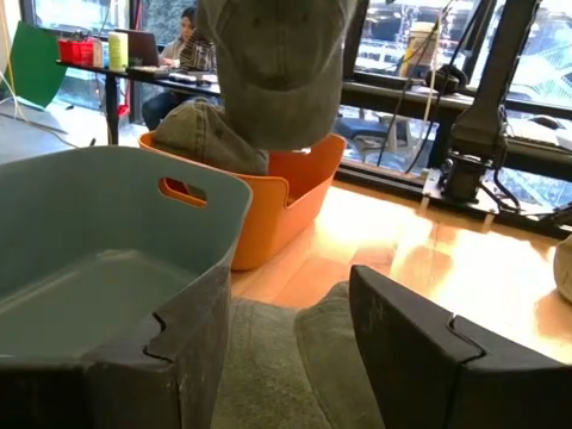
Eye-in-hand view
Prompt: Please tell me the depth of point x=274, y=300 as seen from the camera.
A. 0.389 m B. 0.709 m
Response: A.

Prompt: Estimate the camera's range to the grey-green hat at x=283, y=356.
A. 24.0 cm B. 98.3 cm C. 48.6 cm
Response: A.

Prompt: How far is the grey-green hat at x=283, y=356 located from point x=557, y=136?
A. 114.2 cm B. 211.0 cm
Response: A.

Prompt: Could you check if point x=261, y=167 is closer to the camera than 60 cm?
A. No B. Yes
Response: B.

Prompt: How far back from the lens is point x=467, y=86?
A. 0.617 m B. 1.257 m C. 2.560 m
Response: B.

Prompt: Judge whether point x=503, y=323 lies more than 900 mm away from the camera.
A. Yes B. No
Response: B.

